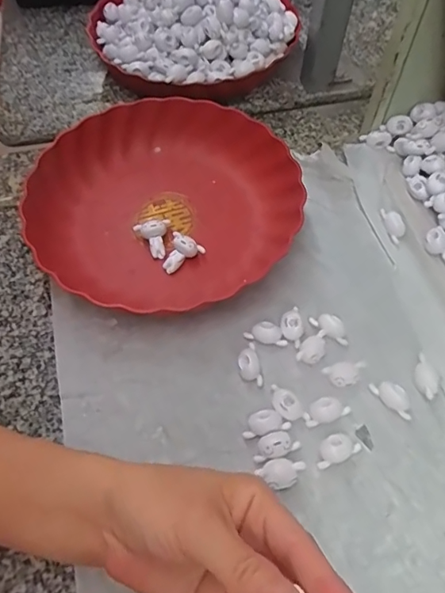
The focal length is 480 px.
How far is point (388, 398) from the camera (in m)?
0.351
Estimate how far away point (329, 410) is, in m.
0.346
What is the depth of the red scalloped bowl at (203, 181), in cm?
45.8
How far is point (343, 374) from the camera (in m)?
0.363
